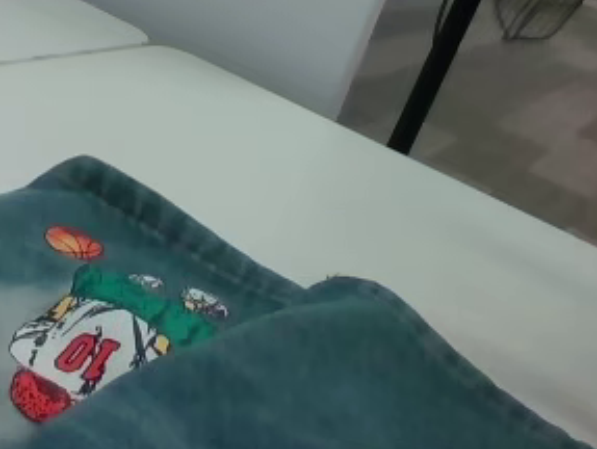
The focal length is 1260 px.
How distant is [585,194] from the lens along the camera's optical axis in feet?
10.236

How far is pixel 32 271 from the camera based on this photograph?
0.529m

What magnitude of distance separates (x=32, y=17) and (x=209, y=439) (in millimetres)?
548

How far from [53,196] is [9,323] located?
12.7cm

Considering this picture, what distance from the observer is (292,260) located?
66.5 cm

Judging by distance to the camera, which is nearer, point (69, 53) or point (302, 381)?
point (302, 381)

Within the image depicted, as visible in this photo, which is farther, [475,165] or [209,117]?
[475,165]

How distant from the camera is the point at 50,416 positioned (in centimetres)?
43.7

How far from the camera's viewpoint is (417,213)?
82.1 centimetres

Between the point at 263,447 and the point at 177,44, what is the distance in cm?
62.8

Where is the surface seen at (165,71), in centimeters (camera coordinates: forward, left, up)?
(91.4, 9.6, 11.1)

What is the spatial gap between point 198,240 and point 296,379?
127mm

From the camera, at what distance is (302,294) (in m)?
0.594

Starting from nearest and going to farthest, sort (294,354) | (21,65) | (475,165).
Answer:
1. (294,354)
2. (21,65)
3. (475,165)

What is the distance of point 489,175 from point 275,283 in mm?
2412

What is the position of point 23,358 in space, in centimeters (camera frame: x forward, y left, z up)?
(46.6, 10.1, -5.0)

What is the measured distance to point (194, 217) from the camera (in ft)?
2.210

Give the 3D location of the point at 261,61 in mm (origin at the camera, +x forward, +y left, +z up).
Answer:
(1015, 30, 131)

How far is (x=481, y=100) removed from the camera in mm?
3652

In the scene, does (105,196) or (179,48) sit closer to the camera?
(105,196)

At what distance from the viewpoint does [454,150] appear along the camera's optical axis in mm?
3081

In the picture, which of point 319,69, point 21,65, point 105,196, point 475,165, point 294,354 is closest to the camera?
point 294,354

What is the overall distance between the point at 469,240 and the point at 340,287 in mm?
243
